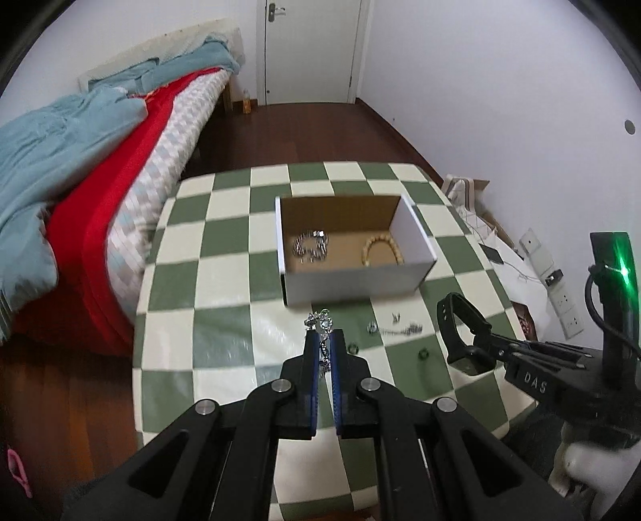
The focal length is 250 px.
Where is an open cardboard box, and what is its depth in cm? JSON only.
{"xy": [352, 280], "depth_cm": 26.3}
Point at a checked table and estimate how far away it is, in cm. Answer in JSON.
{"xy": [224, 248], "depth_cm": 33.0}
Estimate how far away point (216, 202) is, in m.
0.384
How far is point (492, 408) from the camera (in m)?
0.223
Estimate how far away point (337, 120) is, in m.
1.648
